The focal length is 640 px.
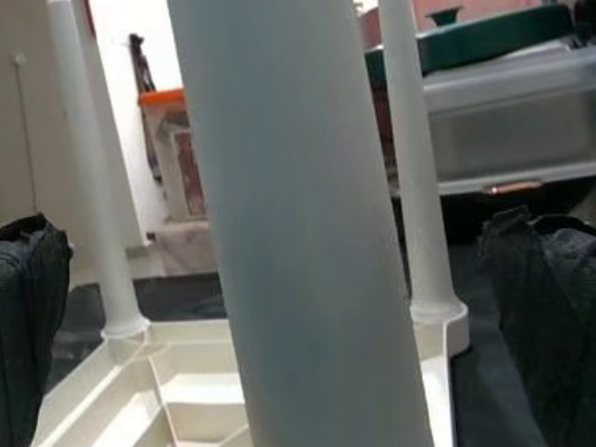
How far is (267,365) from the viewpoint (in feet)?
0.36

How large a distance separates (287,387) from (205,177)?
39mm

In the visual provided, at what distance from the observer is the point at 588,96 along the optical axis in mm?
792

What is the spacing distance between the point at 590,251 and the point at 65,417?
480 millimetres

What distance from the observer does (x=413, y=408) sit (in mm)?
116

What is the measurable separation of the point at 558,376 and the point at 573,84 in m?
0.78

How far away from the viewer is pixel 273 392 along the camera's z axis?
0.11 m

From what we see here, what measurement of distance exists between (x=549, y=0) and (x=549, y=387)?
1.00 m

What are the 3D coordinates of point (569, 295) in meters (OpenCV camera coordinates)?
(0.033, 0.009, 0.084)

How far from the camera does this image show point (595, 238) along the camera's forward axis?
90mm

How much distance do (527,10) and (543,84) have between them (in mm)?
107

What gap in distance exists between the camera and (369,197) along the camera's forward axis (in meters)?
0.11

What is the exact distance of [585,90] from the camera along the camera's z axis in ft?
2.59

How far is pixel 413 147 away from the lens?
1.632ft

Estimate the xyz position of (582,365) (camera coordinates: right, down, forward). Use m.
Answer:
(0.034, 0.017, 0.082)

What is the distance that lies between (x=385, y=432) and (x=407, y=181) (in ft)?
1.34

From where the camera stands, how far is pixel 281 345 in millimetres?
108

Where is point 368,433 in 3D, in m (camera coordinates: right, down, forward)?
(0.011, 0.034, 0.110)
